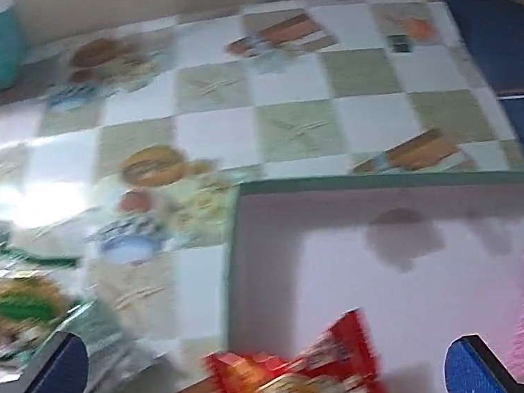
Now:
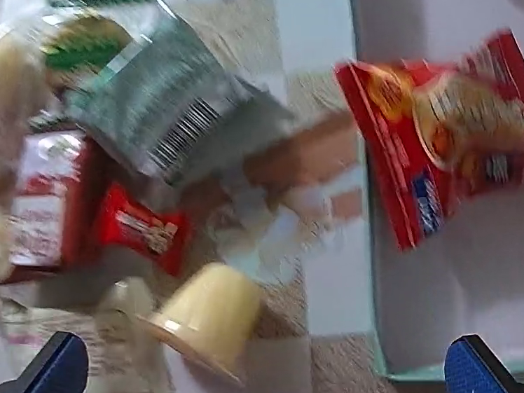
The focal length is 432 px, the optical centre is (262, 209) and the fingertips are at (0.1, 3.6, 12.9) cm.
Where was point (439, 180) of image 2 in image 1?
out of view
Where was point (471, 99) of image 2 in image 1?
[303, 392]
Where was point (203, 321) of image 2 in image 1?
out of view
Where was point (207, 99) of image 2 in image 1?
[116, 370]
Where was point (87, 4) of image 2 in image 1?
[28, 260]
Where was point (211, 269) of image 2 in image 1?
out of view
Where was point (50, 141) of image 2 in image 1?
[4, 375]
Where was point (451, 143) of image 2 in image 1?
out of view
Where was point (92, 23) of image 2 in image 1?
[31, 283]
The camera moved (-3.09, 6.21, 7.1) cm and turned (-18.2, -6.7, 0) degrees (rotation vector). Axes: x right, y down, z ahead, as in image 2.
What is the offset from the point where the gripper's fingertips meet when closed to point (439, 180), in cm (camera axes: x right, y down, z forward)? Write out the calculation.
Same point in image 1: out of view, so can't triangulate
Depth ≈ 14.8 cm
Right of the camera ≈ 6.4 cm
Down from the camera ≈ -1.1 cm
From the fingertips = (right, down, depth) - fingertips = (6.4, -1.1, 14.8) - (0.1, 3.6, 12.9) = (6.3, -4.7, 1.9) cm
Would the fingertips close on that exact spot? no
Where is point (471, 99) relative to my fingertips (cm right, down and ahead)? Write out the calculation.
Same point in image 1: (303, 392)
Lens distortion: too large to triangulate
Depth ≈ 13.6 cm
Right of the camera ≈ 7.3 cm
Down from the camera ≈ -3.9 cm
From the fingertips = (right, down, depth) - fingertips = (7.3, -3.9, 13.6) - (0.1, 3.6, 12.9) = (7.2, -7.5, 0.7) cm
Would the fingertips close on that exact spot? no
